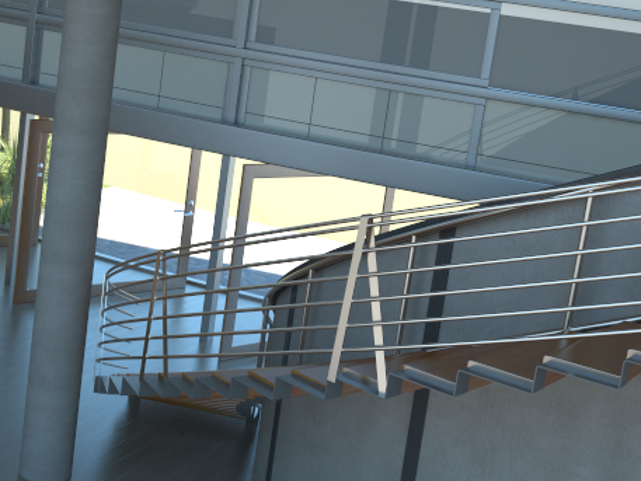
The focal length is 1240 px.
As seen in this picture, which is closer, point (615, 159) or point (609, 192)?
point (609, 192)

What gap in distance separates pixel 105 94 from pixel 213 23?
160 inches

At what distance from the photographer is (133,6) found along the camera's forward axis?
1270 centimetres

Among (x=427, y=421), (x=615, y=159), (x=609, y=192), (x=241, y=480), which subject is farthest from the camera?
(x=615, y=159)

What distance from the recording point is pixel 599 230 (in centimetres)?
631

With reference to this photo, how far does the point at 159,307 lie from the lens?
13.8 metres

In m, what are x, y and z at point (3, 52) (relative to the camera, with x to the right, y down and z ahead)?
(-3.47, -2.06, 13.54)

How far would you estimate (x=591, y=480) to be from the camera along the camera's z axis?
646 centimetres

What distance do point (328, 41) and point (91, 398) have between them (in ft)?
13.3

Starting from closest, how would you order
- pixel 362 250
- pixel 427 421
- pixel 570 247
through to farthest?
pixel 362 250 < pixel 570 247 < pixel 427 421

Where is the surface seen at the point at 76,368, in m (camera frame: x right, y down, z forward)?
(-1.74, 0.91, 8.87)

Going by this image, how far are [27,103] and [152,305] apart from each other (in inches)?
258

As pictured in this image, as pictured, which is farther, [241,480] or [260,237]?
[260,237]

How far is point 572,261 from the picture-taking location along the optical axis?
6.41 m

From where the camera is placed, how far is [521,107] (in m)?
11.4

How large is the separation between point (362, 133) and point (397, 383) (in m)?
6.48

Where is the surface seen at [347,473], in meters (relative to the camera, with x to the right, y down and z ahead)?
(0.16, 1.45, 7.76)

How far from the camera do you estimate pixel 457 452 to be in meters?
6.99

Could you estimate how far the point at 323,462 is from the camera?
26.3 feet

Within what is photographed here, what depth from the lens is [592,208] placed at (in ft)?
20.4

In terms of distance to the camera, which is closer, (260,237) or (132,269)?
(260,237)

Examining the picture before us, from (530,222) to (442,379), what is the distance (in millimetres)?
1351

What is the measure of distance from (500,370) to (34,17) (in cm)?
919
